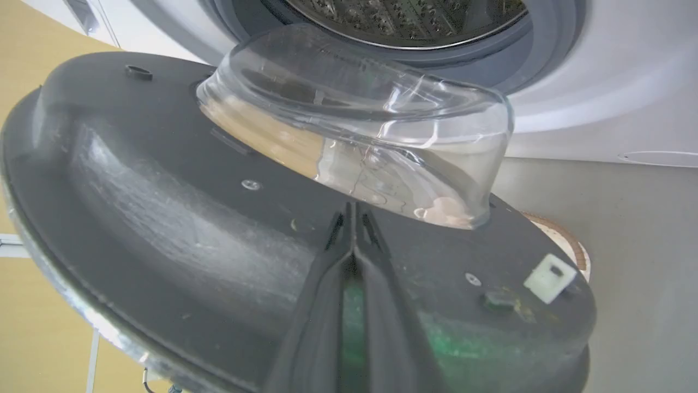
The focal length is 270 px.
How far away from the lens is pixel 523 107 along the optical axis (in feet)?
1.023

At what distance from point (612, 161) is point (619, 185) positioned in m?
0.062

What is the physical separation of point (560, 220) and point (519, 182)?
110mm

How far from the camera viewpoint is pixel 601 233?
1.516 feet

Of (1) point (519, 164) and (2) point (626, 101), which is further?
(1) point (519, 164)

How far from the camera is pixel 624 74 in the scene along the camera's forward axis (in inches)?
8.02

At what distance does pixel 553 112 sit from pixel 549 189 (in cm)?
30.4

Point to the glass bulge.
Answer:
(354, 120)

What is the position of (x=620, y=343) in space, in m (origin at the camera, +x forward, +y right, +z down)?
(0.418, 0.454, 0.249)

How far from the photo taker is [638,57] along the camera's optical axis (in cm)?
18.4

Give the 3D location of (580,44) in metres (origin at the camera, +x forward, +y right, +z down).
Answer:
(0.192, 0.175, -0.111)

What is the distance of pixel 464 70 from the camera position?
323mm

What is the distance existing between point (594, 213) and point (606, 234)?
4.2 cm

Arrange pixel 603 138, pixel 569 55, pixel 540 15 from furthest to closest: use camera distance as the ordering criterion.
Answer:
pixel 603 138 > pixel 569 55 > pixel 540 15

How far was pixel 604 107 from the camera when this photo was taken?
0.253 metres

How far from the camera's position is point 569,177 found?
51.1cm

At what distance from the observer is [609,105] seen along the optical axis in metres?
0.246

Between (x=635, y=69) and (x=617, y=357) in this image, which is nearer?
(x=635, y=69)
